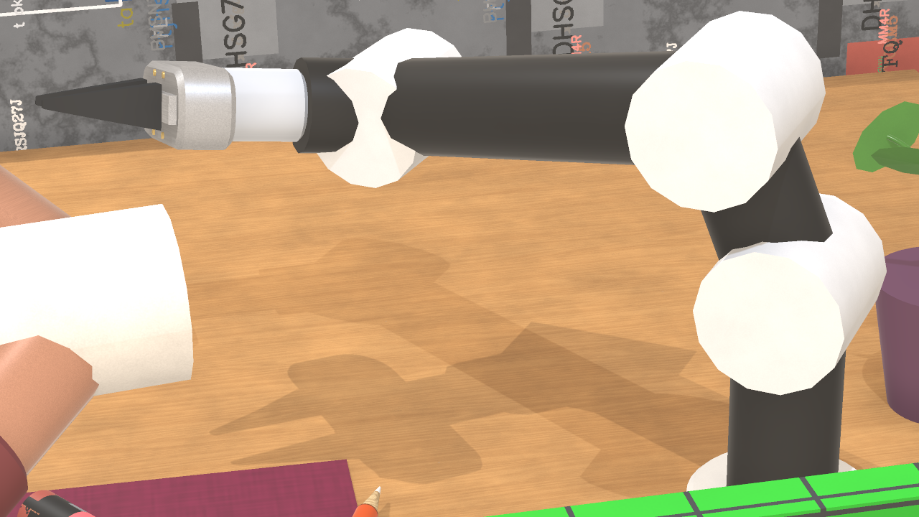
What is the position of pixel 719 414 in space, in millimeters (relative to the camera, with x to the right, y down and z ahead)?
(186, 111, 1438)

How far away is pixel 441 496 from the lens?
1.346 m

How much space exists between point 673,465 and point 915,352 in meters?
0.185

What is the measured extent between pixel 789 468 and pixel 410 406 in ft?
1.083

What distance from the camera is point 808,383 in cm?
118.2

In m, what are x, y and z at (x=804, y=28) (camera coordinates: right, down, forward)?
(0.351, -0.234, 2.055)

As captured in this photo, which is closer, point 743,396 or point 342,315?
point 743,396

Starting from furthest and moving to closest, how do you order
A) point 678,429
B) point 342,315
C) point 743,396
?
1. point 342,315
2. point 678,429
3. point 743,396

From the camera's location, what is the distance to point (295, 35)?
6.407 feet

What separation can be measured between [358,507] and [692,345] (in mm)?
348

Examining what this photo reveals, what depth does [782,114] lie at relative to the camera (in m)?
1.141

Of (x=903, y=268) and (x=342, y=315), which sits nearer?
(x=903, y=268)

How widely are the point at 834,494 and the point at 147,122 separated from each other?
2.762 ft

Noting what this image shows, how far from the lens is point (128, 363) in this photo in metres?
0.804

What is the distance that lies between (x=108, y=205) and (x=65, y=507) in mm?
578

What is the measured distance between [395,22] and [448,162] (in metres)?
0.168

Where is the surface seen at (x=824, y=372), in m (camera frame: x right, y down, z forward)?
(0.213, 0.066, 1.175)

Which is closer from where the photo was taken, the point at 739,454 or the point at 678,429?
the point at 739,454

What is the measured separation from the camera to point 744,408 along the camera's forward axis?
123.0 cm

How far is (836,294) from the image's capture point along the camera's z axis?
115.9cm

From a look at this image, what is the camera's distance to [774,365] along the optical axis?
1187mm

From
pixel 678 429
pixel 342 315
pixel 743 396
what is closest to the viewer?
pixel 743 396

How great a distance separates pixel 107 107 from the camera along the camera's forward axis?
4.590 ft
